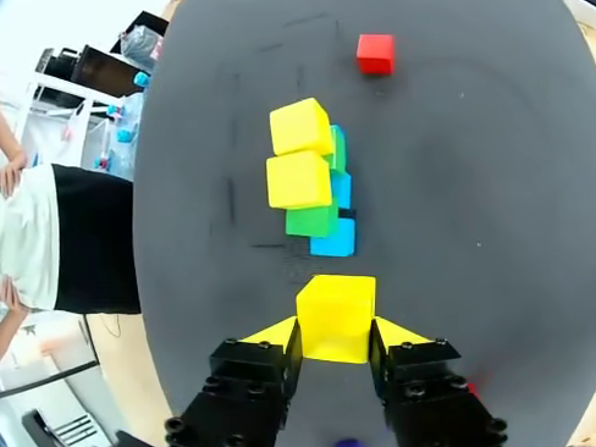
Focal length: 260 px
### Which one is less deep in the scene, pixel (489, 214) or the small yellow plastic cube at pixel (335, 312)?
I'd say the small yellow plastic cube at pixel (335, 312).

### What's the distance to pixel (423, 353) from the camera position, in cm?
Estimated at 6.9 cm.

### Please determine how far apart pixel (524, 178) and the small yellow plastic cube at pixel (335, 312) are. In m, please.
The distance is about 0.206 m.

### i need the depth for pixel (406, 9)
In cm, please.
Around 19.4 cm.

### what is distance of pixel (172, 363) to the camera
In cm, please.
Around 33.2 cm.

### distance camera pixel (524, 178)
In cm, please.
Approximately 15.9 cm.

